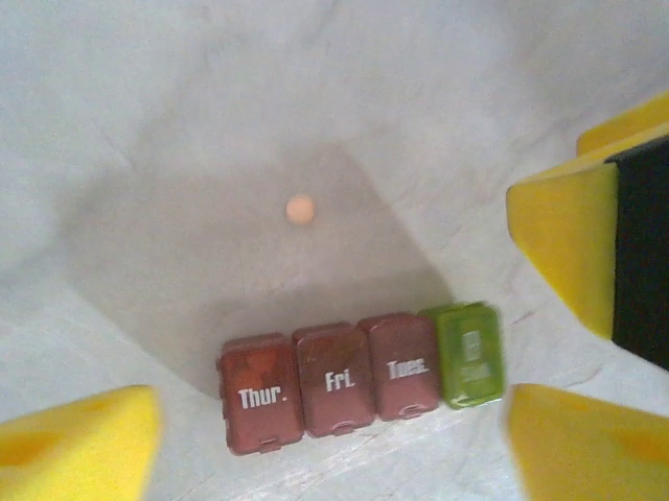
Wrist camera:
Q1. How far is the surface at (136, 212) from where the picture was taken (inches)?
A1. around 6.2 inches

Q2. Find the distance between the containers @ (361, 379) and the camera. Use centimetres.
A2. around 15.6 centimetres

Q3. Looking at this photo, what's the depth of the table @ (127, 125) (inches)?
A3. around 6.1 inches

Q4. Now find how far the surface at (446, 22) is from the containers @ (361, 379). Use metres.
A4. around 0.164 metres

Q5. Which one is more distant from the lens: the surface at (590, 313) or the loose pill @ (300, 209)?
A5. the loose pill @ (300, 209)

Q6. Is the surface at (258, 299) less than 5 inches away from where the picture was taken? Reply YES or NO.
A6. NO

